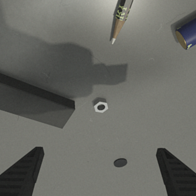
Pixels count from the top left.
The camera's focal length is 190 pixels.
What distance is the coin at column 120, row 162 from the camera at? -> 10 inches
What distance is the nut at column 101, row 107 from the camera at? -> 8 inches
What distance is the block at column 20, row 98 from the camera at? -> 6 inches
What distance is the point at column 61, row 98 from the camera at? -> 7 inches
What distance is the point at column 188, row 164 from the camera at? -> 12 inches
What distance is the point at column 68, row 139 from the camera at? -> 9 inches
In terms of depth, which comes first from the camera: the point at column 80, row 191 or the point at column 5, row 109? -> the point at column 5, row 109
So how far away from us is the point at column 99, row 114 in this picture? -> 8 inches
